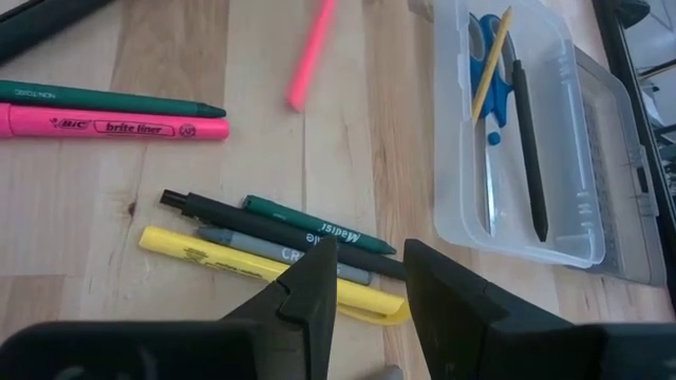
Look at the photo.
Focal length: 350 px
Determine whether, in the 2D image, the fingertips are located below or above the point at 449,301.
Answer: Above
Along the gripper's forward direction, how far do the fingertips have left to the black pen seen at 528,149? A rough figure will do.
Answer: 16 cm
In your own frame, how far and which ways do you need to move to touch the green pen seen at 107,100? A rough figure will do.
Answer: 10 cm left, 4 cm up, 4 cm forward
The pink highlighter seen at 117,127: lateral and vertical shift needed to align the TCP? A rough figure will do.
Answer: 10 cm left, 3 cm up
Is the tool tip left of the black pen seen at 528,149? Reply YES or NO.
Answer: YES
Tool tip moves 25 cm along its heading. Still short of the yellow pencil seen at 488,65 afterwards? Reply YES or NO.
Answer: NO
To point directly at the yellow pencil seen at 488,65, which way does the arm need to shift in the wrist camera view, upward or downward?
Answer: Up
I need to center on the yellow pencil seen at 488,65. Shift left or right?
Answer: Right
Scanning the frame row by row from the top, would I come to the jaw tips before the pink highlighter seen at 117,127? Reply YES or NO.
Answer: NO
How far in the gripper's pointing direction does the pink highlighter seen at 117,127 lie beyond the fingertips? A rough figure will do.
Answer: 4 cm
